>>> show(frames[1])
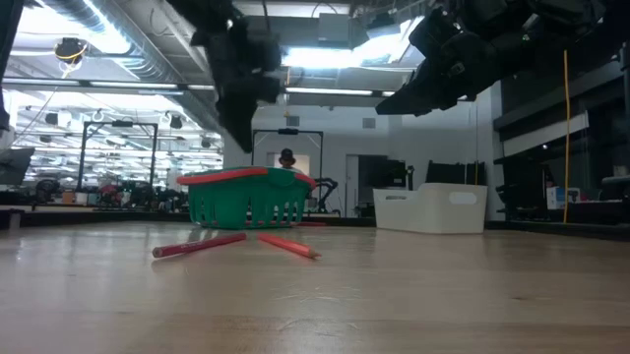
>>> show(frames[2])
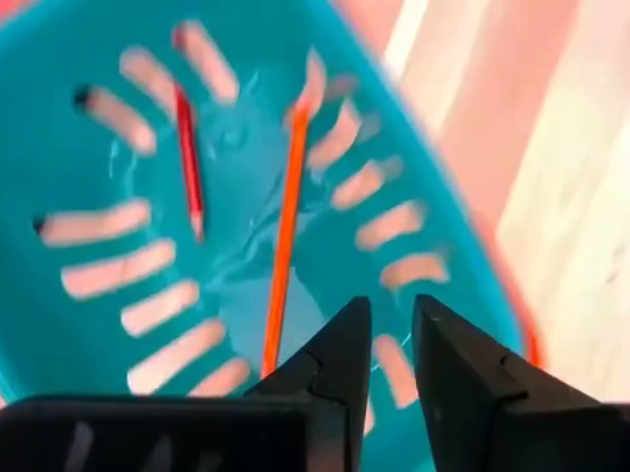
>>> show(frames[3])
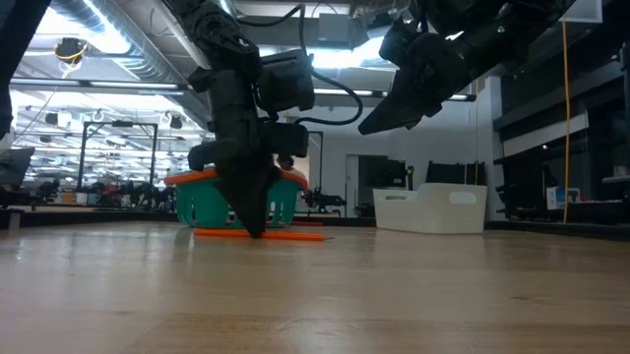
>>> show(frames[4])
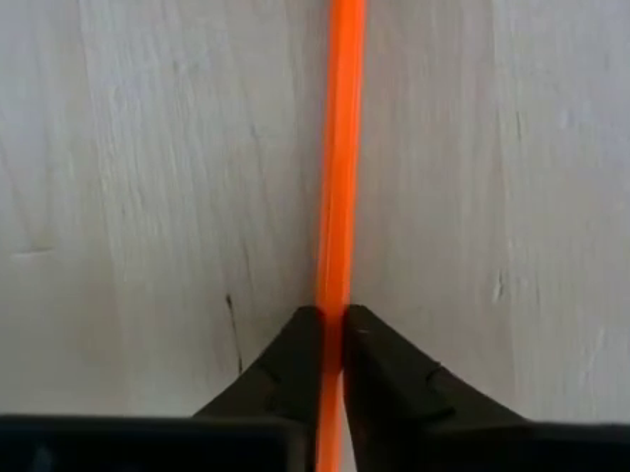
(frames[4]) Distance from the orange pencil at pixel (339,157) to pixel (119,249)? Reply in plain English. The estimated distance from the orange pencil at pixel (339,157) to pixel (119,249) is 4.7 cm.
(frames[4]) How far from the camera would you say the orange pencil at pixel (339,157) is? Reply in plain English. The distance between the camera and the orange pencil at pixel (339,157) comes out to 9.1 cm.
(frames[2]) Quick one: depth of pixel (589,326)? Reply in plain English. Pixel (589,326) is at a depth of 23.2 cm.
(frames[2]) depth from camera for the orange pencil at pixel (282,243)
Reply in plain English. The orange pencil at pixel (282,243) is at a depth of 23.6 cm.
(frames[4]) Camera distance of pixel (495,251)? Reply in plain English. Pixel (495,251) lies at roughly 9.8 cm from the camera.
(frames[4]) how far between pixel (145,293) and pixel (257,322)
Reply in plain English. The real-world distance between pixel (145,293) and pixel (257,322) is approximately 2.3 cm.
